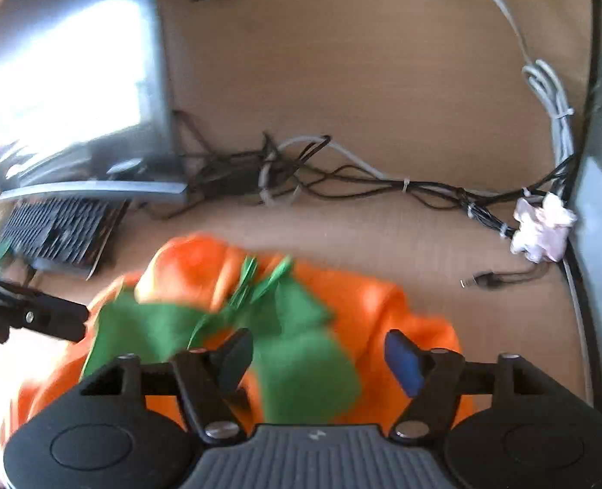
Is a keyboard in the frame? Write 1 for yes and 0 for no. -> 1
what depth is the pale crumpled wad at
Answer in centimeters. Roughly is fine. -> 28
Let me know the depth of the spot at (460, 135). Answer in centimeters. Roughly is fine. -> 36
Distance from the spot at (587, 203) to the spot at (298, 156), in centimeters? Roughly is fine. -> 38
